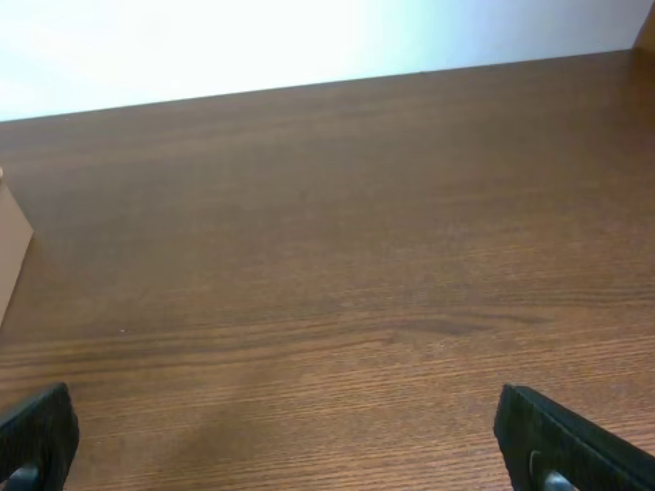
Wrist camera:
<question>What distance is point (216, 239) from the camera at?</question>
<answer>360 mm</answer>
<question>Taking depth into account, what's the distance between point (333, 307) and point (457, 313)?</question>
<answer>82 mm</answer>
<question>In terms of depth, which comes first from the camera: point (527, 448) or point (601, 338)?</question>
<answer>point (527, 448)</answer>
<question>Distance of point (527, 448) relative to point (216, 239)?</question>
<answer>305 mm</answer>
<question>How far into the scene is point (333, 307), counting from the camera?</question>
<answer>305 mm</answer>
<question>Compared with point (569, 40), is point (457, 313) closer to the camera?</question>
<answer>yes</answer>
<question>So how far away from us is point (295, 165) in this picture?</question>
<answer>444 mm</answer>
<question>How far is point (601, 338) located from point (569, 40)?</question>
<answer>505 mm</answer>
